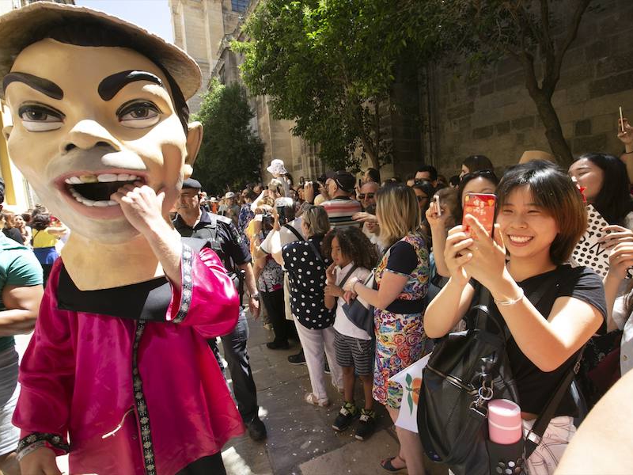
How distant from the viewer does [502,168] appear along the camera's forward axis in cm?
640

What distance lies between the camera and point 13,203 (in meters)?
7.04

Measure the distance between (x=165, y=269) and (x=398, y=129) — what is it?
25.2 ft

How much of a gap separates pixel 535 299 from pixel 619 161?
1477 millimetres

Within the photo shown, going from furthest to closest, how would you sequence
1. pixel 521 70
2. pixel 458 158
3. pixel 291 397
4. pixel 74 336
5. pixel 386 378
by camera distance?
pixel 458 158 > pixel 521 70 > pixel 291 397 > pixel 386 378 > pixel 74 336

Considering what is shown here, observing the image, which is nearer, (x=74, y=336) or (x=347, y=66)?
(x=74, y=336)

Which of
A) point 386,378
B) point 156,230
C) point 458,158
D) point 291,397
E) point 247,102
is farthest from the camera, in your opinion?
point 247,102

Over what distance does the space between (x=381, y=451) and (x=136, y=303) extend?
2.12 m

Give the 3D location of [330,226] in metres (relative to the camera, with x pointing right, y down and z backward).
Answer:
(0.14, -0.11, -3.21)

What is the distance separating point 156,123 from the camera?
3.52 ft

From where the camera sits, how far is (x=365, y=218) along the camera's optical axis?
10.3ft

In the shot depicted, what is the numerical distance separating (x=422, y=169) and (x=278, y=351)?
3.38 meters

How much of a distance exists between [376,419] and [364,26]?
5024 mm

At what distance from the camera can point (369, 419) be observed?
257 centimetres

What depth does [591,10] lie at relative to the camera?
16.2 feet

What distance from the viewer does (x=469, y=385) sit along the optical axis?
45.1 inches

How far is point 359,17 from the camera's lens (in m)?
4.63

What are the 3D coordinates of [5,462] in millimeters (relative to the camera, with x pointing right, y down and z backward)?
(-1759, 1279, -1944)

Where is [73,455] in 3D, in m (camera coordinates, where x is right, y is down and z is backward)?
(-0.80, 0.72, -1.13)

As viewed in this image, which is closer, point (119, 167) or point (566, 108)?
point (119, 167)

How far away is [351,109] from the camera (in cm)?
642

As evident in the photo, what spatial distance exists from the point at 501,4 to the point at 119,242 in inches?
190
